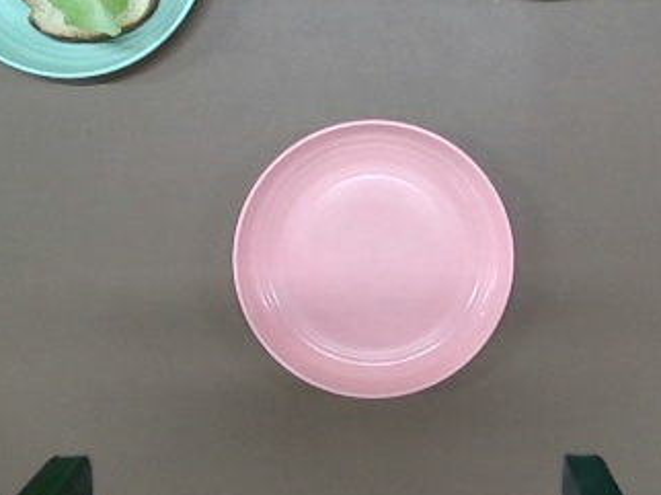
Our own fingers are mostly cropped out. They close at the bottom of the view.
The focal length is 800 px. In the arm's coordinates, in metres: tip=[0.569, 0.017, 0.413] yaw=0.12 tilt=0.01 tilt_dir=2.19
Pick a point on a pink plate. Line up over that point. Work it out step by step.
Pink plate: at (370, 251)
Going straight down, the gripper lands at: (369, 213)
Error right in the image: about 0.001 m
Error up in the image: about -0.027 m
Image right, in the arm's axes = (cos(yaw), sin(yaw)) = (cos(0.12), sin(0.12)) = (0.993, 0.120)
Image up, in the arm's axes = (-sin(yaw), cos(yaw)) = (-0.120, 0.993)
Move = error right * image right + error up * image up = 0.001 * (0.993, 0.120) + (-0.027) * (-0.120, 0.993) = (0.004, -0.027) m
Target = tip + move = (0.569, 0.017) + (0.004, -0.027) = (0.573, -0.010) m
Distance to move = sqrt(0.004^2 + (-0.027)^2) = 0.027 m
Already lined up (within 0.02 m)? 0.027 >= 0.02, so no
